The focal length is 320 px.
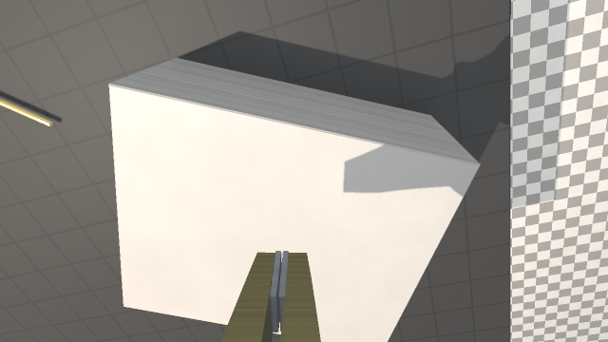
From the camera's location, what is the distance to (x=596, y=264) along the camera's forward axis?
128.3cm

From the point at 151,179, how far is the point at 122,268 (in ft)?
0.25

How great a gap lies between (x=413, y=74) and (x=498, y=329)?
293 mm

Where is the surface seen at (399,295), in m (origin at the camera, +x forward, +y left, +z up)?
(0.211, -0.062, -0.081)

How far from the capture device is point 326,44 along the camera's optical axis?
0.22 metres

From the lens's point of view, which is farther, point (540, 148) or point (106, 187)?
point (540, 148)

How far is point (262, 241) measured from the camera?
0.20 m

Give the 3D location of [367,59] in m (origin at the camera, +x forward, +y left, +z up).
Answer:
(0.225, -0.044, 0.078)

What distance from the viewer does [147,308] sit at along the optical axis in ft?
0.74

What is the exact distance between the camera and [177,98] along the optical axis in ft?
0.52

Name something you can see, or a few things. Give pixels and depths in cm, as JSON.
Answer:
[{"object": "box", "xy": [274, 189], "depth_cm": 17.8}]

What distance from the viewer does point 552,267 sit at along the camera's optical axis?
1.30 metres

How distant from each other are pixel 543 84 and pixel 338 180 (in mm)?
1100

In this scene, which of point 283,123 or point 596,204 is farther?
point 596,204

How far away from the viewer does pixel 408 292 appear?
0.21 m

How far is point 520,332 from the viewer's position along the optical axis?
1.48 m

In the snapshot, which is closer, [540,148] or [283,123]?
[283,123]
